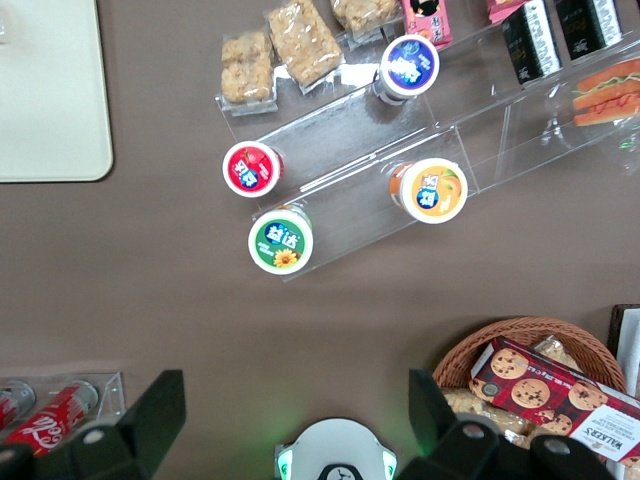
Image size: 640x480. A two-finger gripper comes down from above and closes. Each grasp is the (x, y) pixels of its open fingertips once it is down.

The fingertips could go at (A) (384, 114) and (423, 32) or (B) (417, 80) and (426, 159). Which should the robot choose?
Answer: A

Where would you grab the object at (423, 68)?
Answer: [[375, 48], [431, 98]]

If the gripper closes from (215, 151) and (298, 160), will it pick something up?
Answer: Yes

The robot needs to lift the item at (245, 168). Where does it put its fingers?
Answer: [[221, 176], [288, 155]]

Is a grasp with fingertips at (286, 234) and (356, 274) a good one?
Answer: No

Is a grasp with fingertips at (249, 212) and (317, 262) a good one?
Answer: Yes

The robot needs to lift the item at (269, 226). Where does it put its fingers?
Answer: [[248, 216], [319, 258]]

